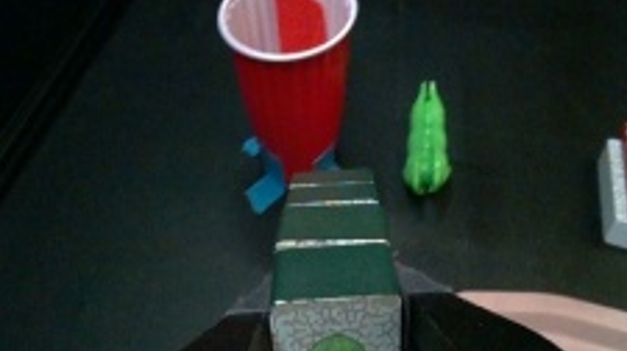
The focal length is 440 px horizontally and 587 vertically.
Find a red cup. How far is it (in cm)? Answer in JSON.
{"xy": [293, 101], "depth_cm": 30.7}
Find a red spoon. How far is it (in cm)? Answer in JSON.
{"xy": [302, 20], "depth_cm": 34.0}
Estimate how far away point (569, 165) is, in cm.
37.9
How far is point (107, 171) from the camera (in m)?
0.403
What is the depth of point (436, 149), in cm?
35.7
